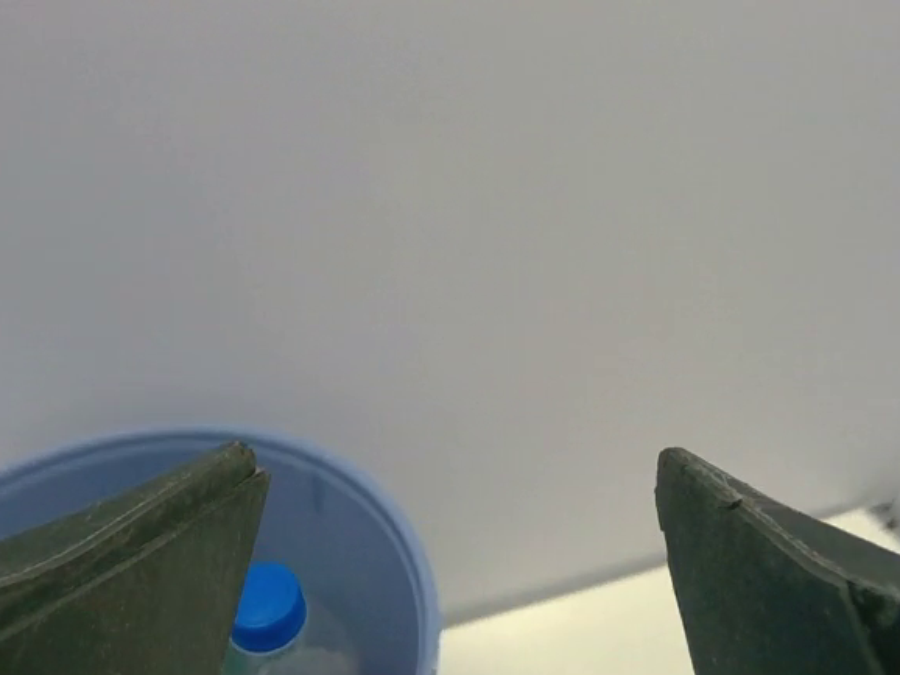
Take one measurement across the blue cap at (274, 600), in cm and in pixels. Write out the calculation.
Physical size ≈ 3.2 cm
Edges: (260, 652), (284, 567)
Size in the image = √((284 - 260)² + (652 - 567)²) = 88 px
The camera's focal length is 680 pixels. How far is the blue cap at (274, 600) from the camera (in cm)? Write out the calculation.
Depth = focal length · physical size / size in the image = 680 · 3.2 / 88 = 24.7 cm
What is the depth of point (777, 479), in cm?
63.7
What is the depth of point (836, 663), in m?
0.07
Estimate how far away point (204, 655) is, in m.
0.12
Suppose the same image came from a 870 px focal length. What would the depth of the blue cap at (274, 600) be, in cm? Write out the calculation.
Depth = focal length · physical size / size in the image = 870 · 3.2 / 88 = 31.6 cm
